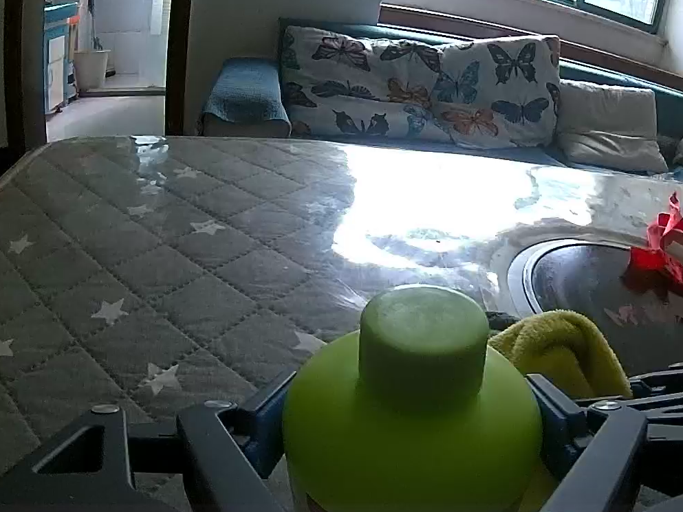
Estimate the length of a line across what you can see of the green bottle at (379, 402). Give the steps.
Physical size ≈ 5.9 cm
Edge pixels: (285, 402), (536, 402)
Size in pixels = 536 − 285 = 251 px
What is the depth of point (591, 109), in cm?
204.9
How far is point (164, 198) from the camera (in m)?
0.40
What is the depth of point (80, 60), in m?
2.92
